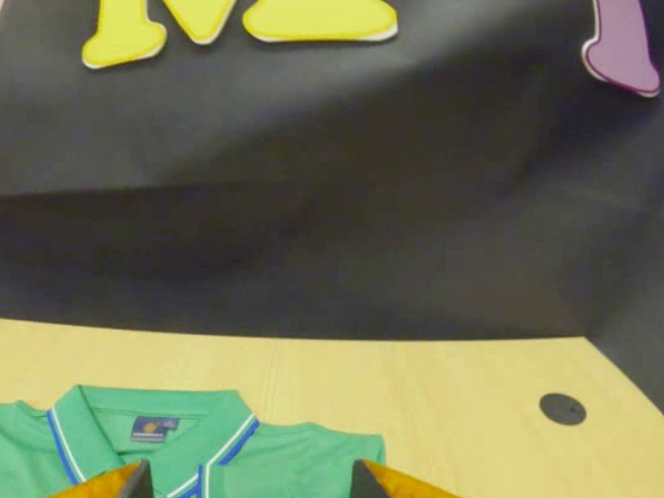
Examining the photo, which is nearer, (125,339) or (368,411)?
(368,411)

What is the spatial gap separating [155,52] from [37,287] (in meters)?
0.371

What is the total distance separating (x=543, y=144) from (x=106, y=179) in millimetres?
486

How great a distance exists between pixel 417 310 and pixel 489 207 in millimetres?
158

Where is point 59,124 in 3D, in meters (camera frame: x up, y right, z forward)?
(0.184, -0.296, 0.373)

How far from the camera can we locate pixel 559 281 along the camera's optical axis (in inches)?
17.71

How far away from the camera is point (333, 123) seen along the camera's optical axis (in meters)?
0.395

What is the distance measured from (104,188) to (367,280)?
317 mm

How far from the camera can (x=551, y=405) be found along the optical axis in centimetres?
34.0

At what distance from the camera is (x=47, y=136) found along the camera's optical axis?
1.228 feet

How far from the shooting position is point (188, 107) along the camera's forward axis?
0.382m

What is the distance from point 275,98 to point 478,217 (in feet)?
0.823

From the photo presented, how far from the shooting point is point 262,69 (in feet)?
1.231

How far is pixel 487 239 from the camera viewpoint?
1.429ft

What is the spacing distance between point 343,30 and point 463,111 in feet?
0.495

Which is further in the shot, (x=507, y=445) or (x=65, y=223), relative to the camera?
(x=65, y=223)

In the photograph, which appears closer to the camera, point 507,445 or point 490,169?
point 507,445

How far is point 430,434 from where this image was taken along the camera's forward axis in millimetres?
296

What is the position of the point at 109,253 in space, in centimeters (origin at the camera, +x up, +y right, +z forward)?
(0.4, -25.6, 42.4)

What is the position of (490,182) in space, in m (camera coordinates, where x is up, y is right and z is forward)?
(0.089, 0.174, 0.416)

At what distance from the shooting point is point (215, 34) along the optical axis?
1.189 feet
